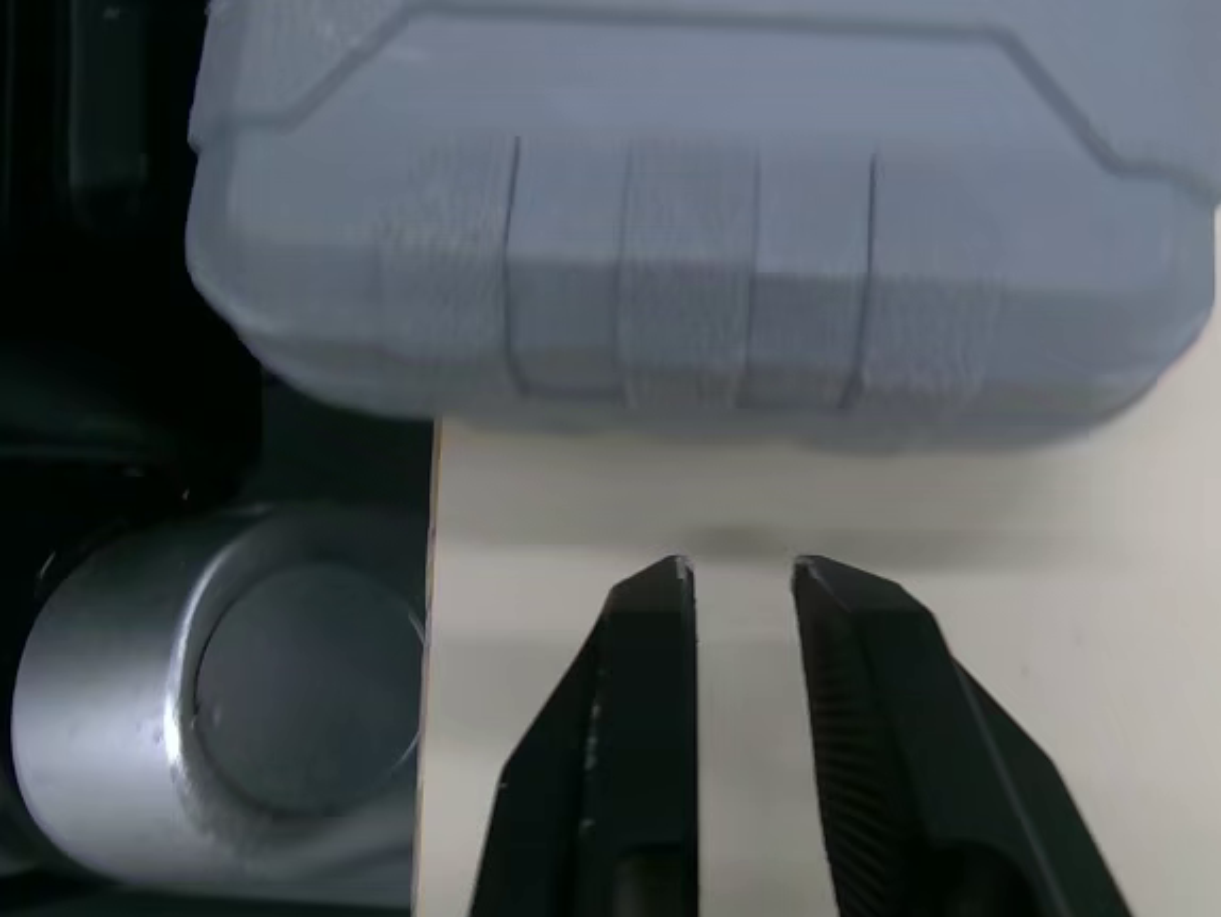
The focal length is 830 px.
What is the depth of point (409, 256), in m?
0.084
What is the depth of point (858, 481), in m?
0.118
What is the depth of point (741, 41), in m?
0.084
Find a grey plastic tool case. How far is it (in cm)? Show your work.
Location: (811, 218)
Edge pixels: (190, 220), (1213, 220)
Size in the image = 1213 − 190 = 1023 px
True size ≈ 10.9 cm
Distance = focal length × true size ÷ size in the image = 830 × 10.9 ÷ 1023 = 8.8 cm
